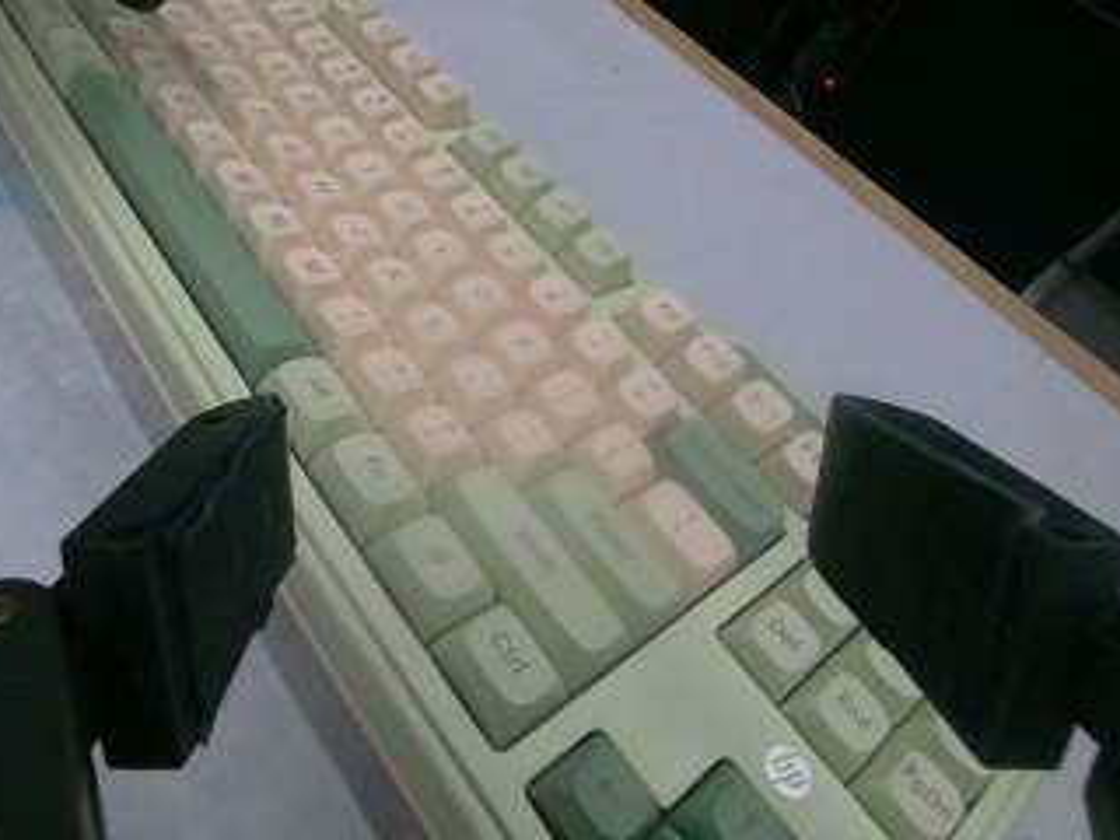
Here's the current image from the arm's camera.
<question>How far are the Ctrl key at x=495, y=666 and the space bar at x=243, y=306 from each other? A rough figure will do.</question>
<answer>4 inches or so.</answer>
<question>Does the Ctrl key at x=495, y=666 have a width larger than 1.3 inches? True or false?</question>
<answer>False.</answer>
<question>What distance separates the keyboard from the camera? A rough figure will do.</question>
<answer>Close to 6 inches.</answer>
